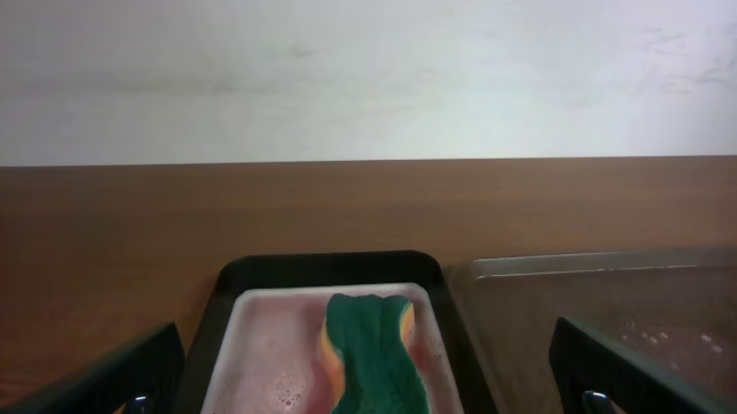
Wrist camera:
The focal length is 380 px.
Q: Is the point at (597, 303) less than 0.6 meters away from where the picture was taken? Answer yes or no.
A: Yes.
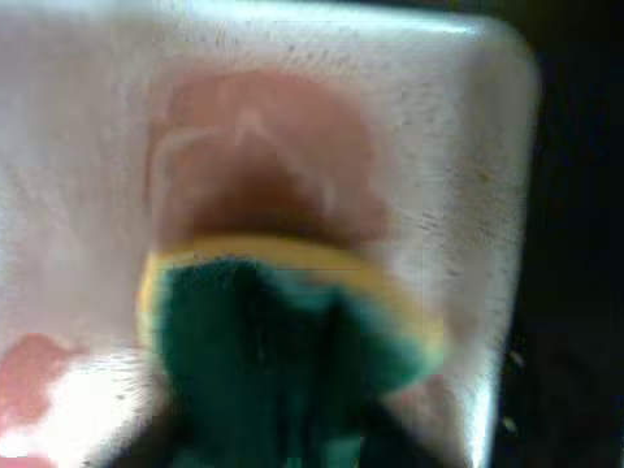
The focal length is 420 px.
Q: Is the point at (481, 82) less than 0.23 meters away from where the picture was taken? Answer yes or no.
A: Yes.
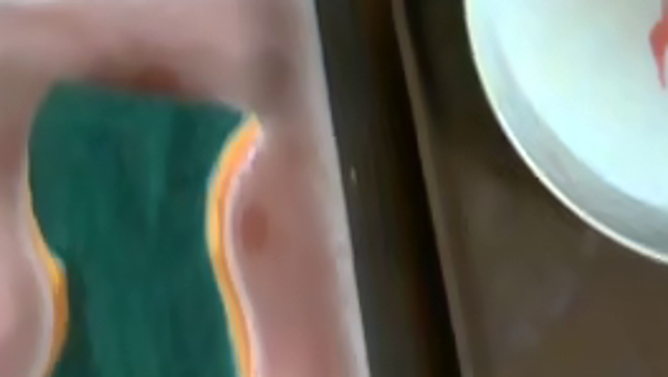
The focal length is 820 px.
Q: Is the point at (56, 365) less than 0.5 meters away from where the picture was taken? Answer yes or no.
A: Yes.
